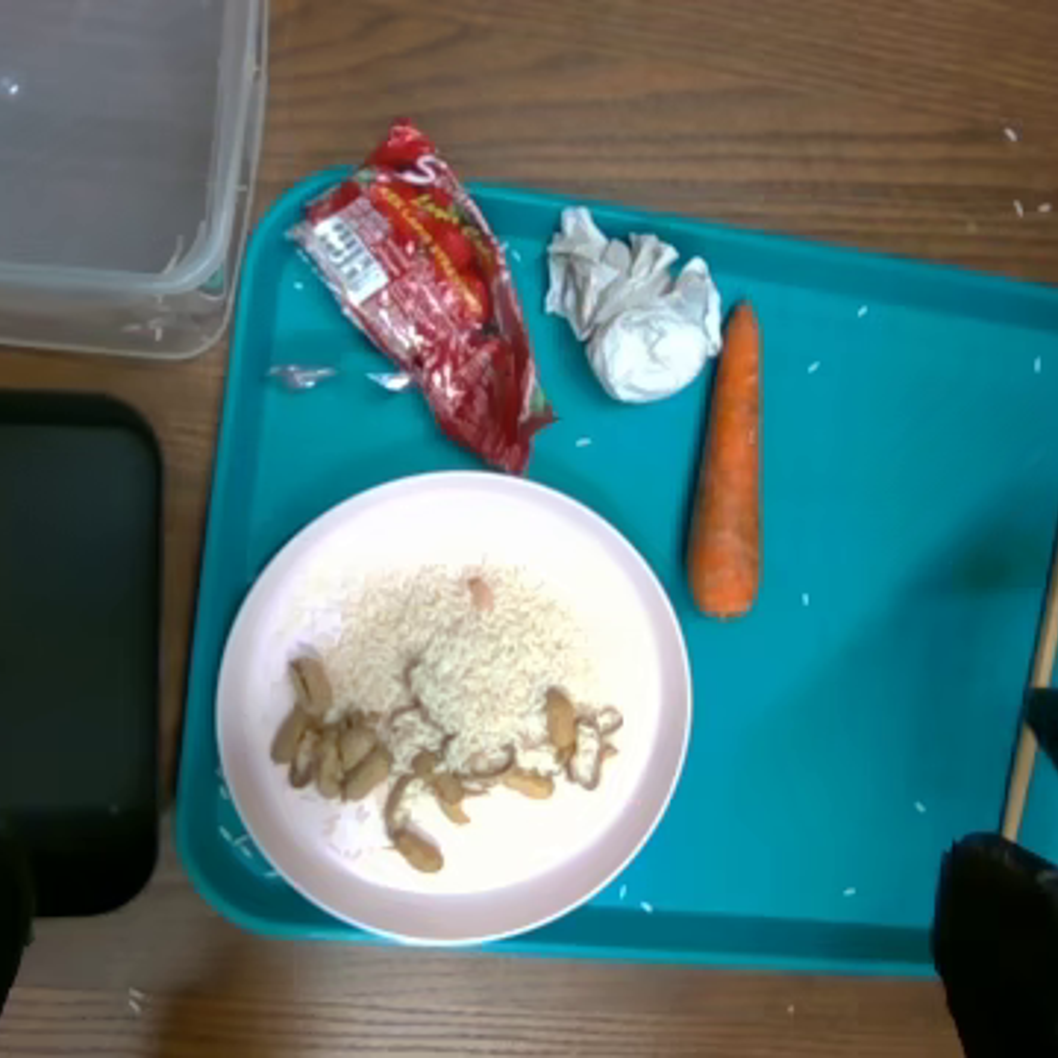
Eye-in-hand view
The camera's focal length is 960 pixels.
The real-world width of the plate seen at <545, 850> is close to 18.7 centimetres.
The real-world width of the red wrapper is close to 5.7 centimetres.
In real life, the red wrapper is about 11.7 centimetres long.
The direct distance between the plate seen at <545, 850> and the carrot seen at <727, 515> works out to 15.5 centimetres.
